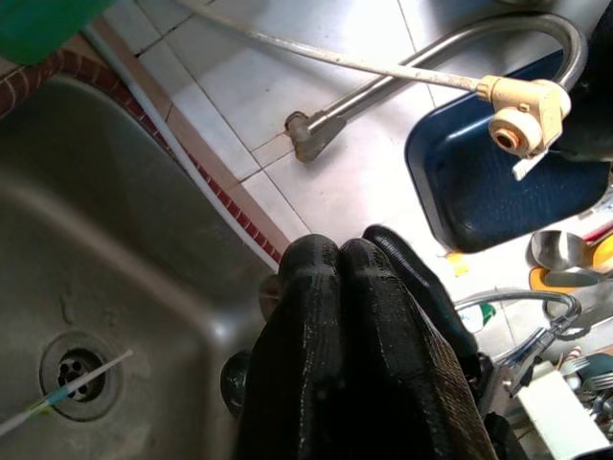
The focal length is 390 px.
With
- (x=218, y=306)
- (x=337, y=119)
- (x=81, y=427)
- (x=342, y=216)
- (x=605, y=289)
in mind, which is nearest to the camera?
(x=81, y=427)

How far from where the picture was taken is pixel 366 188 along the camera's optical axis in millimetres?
579

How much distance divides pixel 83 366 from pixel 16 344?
0.068 m

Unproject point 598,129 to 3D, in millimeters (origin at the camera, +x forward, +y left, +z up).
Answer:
(390, -299, 105)

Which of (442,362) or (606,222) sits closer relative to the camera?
(442,362)

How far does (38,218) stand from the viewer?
0.372 metres

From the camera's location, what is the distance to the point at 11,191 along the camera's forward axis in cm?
34.2

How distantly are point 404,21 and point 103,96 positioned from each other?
336 mm

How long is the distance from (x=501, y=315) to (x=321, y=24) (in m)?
0.703

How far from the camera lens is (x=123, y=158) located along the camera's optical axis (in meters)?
0.377

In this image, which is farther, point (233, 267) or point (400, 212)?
point (400, 212)

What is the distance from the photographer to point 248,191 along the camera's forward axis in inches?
21.28

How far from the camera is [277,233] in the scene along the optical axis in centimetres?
57.3

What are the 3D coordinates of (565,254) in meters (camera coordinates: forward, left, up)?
(0.660, -0.449, -0.040)

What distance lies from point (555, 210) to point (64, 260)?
0.673 meters

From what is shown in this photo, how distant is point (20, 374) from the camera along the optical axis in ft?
1.025

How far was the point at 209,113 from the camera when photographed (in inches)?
18.18

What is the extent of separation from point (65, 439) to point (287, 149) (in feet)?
1.272

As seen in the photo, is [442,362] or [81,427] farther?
[81,427]

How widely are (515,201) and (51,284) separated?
0.607m

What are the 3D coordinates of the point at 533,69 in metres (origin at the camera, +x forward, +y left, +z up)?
(0.472, -0.280, 0.203)

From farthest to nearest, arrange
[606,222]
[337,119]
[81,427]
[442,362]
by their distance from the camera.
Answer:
[606,222] → [337,119] → [81,427] → [442,362]

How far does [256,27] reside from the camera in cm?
41.3
